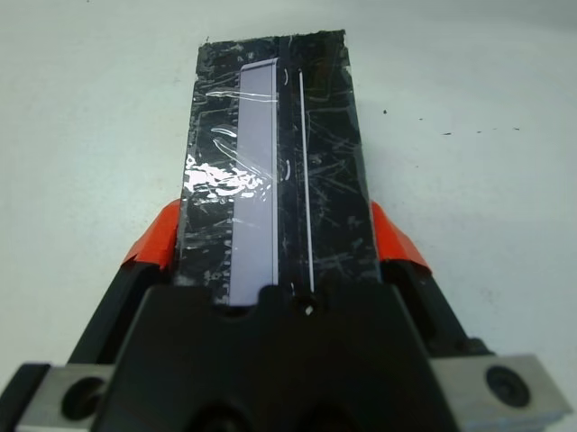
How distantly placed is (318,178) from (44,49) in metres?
0.194

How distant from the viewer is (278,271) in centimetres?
8.0

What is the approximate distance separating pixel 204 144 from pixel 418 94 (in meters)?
0.117

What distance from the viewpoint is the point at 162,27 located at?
0.167 m

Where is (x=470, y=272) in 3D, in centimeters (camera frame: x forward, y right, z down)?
(10.4, 7.6, 1.8)

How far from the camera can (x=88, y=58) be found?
0.156 meters

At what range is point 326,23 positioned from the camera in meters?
0.166

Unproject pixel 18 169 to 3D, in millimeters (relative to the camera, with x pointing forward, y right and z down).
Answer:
(127, -120, -27)

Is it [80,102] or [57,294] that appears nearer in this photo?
[57,294]

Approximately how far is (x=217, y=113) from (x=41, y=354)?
0.356 ft

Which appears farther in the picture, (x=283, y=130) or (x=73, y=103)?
(x=73, y=103)

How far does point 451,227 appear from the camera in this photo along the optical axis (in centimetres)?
11.1

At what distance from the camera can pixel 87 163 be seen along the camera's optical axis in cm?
12.7

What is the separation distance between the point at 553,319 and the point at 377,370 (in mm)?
100

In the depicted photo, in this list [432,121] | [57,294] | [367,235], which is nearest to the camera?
[367,235]

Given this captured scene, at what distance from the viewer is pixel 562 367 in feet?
0.294

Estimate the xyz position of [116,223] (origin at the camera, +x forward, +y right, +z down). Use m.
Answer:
(0.115, -0.065, -0.001)

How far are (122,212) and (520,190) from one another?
17.4cm

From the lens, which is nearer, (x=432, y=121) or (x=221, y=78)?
(x=221, y=78)

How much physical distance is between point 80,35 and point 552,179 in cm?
26.8

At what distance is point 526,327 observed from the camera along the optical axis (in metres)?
0.096

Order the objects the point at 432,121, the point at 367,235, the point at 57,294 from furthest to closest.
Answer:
the point at 432,121 > the point at 57,294 > the point at 367,235

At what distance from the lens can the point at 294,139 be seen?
0.311ft
